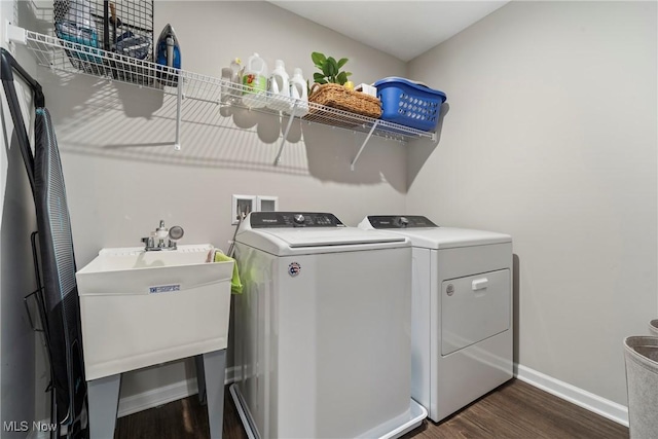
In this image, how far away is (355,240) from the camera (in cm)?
115

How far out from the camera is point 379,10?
6.28 ft

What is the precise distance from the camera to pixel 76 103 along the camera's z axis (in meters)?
1.35

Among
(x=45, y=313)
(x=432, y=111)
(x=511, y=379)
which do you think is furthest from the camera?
(x=432, y=111)

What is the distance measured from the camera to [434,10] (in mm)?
1910

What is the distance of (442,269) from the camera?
1383mm

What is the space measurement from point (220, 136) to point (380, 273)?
122 centimetres

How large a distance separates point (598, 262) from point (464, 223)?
0.76m

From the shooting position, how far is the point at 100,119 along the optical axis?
1391 millimetres

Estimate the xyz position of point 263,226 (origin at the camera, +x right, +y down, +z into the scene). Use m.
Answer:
(-0.32, 0.04, 1.42)

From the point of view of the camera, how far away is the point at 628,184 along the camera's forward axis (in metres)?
1.38

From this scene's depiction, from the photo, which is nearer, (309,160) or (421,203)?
(309,160)

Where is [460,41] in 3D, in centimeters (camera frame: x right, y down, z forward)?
(98, -133, 213)

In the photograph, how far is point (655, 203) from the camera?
1.31m

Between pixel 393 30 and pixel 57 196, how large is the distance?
7.42ft

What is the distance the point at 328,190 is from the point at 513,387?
66.2 inches

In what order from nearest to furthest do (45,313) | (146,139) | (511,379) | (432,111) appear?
(45,313), (146,139), (511,379), (432,111)

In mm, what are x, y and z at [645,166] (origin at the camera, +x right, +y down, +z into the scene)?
(1478, -250, 1333)

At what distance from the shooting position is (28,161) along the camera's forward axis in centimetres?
103

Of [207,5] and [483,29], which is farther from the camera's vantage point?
[483,29]

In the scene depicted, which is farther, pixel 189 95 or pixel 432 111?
pixel 432 111

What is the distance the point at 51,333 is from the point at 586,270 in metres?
2.41

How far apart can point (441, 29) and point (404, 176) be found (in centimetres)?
112
